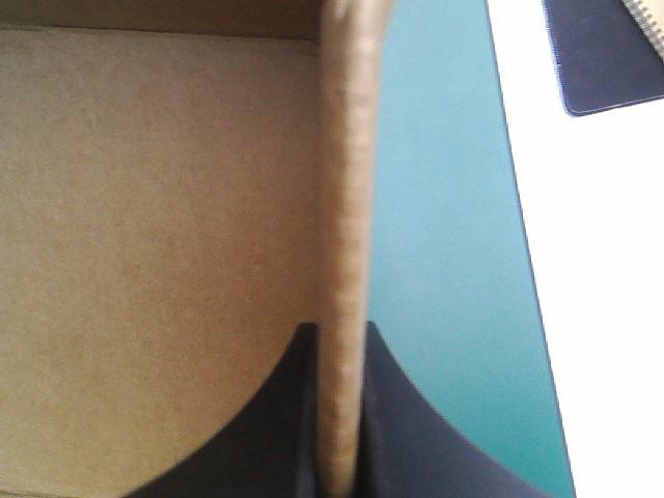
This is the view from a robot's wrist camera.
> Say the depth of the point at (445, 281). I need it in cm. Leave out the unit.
27.6
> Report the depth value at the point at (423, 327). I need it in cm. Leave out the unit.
27.4
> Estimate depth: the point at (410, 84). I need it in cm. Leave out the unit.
27.8
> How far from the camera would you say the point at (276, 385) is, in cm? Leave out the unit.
8.9
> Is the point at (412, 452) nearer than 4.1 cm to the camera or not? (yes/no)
No.
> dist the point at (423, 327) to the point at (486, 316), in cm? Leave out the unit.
3.5
